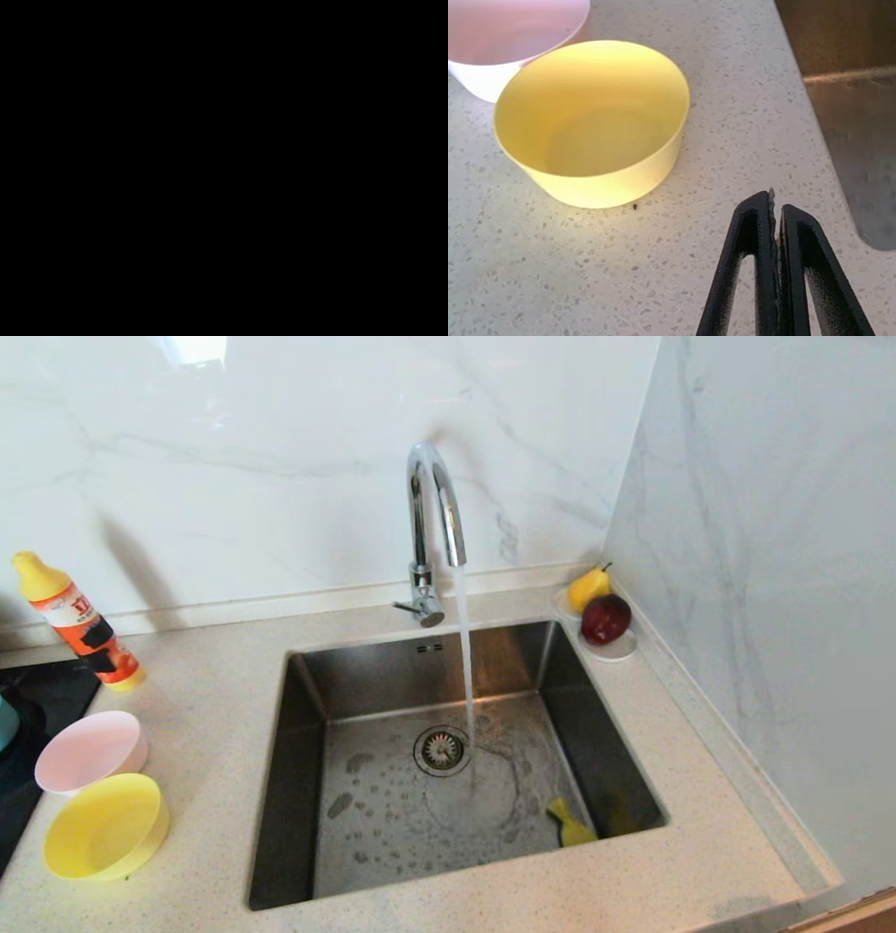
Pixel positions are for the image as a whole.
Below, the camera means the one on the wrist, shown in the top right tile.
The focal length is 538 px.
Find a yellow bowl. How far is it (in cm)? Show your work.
Location: (594, 120)
Endpoints: (536, 182), (661, 54)
Span in the image = √((661 - 536)² + (182 - 54)²) = 179 px
True span ≈ 11.4 cm
Distance from the camera = focal length · true span / span in the image = 538 · 11.4 / 179 = 34.3 cm
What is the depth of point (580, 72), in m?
0.36
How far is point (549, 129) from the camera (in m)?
0.36
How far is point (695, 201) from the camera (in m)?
0.33
